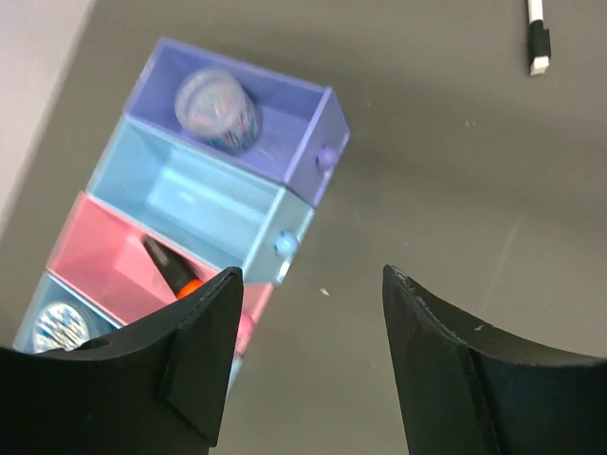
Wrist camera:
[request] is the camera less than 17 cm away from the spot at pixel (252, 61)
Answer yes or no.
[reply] No
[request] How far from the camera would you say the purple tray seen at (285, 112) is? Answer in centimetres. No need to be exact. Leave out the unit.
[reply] 34
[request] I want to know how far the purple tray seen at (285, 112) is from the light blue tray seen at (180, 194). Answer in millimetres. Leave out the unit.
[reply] 131
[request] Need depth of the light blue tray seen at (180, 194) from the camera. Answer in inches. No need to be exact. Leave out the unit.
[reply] 14
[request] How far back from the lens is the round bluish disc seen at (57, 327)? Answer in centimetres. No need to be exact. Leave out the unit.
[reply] 30
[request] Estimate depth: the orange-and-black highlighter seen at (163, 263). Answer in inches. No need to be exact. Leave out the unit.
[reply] 13
